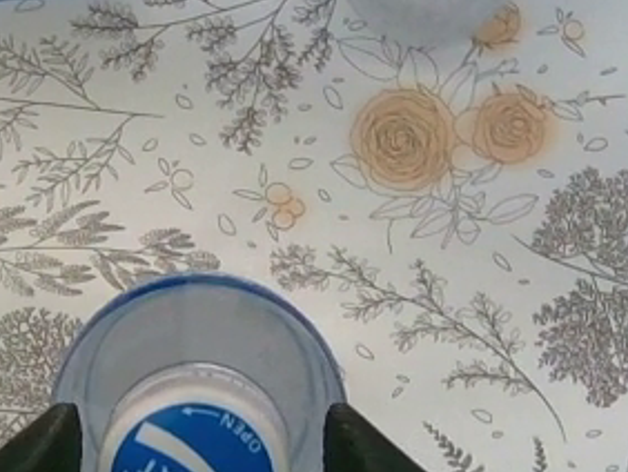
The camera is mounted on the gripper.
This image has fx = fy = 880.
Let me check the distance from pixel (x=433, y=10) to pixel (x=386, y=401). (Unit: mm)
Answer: 143 mm
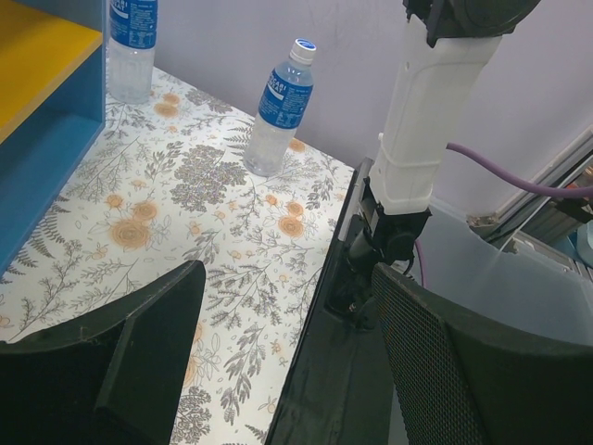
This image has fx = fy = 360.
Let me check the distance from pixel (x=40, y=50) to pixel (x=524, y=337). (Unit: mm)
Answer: 472 mm
